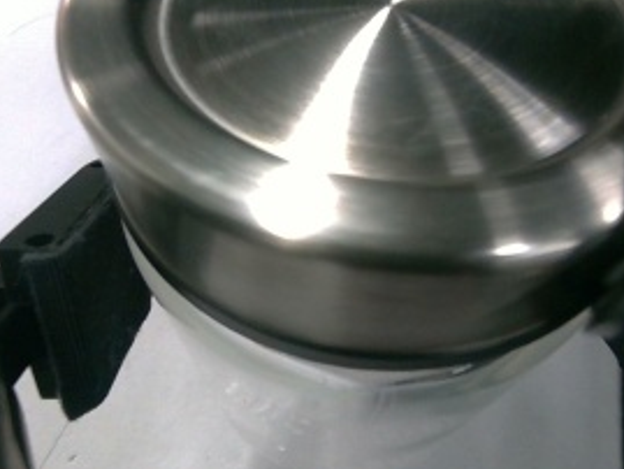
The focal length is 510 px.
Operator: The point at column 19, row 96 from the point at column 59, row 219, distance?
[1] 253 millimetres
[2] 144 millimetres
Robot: 1
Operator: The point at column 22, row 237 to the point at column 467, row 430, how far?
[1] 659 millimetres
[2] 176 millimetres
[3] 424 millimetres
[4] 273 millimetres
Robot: 2
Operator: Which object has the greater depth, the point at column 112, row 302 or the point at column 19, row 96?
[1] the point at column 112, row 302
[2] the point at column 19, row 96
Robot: 2
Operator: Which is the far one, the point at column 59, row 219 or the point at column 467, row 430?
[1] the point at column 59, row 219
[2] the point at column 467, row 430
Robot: 2
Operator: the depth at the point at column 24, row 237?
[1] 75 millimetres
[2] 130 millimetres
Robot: 1
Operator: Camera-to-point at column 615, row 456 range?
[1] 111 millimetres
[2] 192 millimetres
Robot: 2
